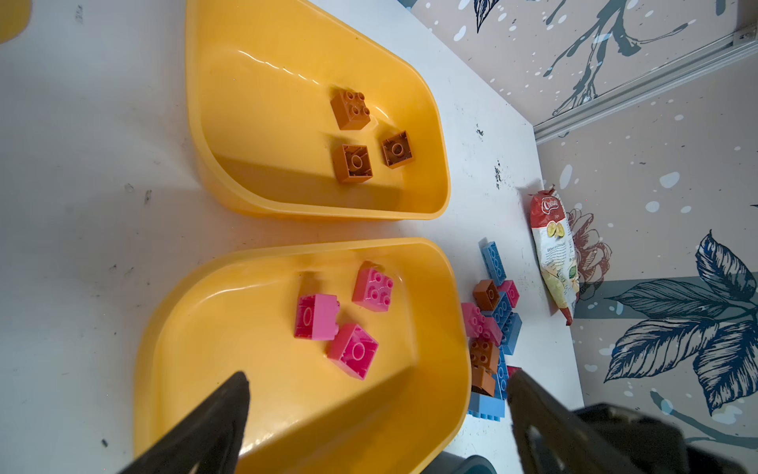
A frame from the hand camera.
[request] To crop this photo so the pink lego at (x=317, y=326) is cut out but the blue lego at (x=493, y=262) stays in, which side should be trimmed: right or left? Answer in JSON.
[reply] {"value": "left"}
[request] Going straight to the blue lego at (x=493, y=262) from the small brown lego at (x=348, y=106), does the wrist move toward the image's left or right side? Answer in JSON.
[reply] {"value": "right"}
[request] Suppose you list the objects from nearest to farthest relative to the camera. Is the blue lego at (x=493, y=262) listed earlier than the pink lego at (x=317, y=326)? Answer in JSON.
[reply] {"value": "no"}
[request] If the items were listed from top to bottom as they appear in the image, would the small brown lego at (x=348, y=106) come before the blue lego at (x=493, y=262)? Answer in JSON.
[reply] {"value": "yes"}
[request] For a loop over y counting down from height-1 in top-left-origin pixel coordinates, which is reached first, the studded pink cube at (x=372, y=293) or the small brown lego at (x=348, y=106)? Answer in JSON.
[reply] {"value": "the studded pink cube"}
